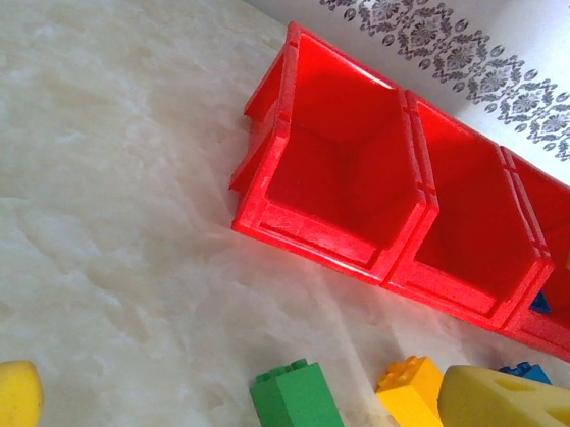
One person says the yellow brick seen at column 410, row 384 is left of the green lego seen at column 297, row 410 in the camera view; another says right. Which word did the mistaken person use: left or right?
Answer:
left
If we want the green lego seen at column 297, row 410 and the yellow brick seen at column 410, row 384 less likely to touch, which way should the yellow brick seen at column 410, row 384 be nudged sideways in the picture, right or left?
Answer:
right
